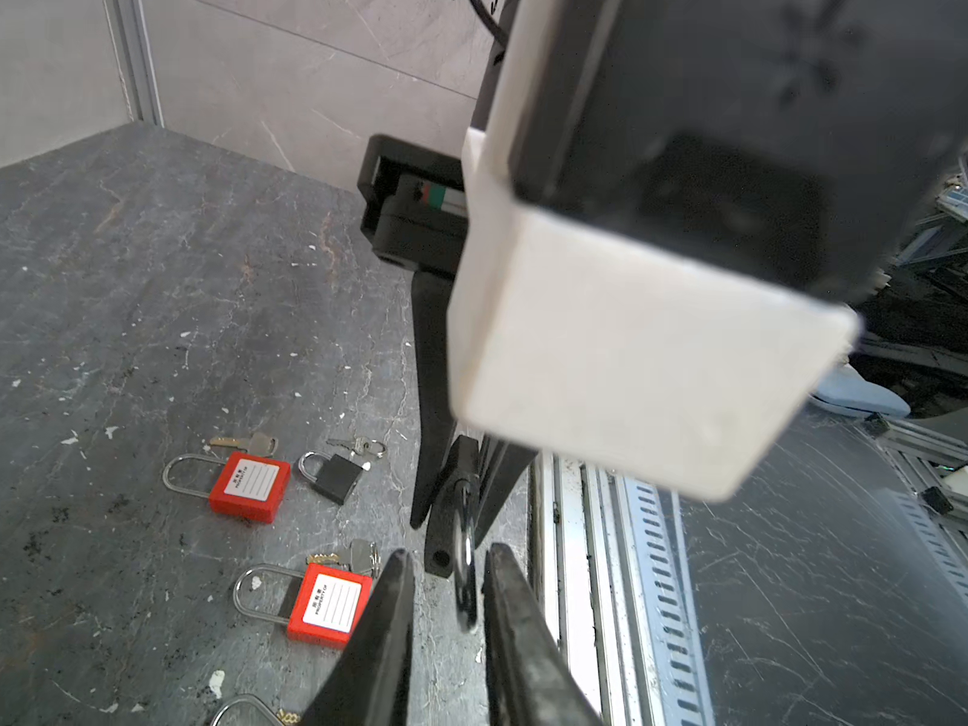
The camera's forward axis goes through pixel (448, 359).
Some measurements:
Operator: camera frame (x right, y up, z forward): where is the small dark padlock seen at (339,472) relative to the fingertip point, in inches?
Robot: -3.6, -1.9, 9.6
Operator: Tell me the x, y, z offset in inches from the gripper's fingertips to the key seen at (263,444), along camera axes x right, y up, z forward.
Robot: -6.2, -1.1, 9.9
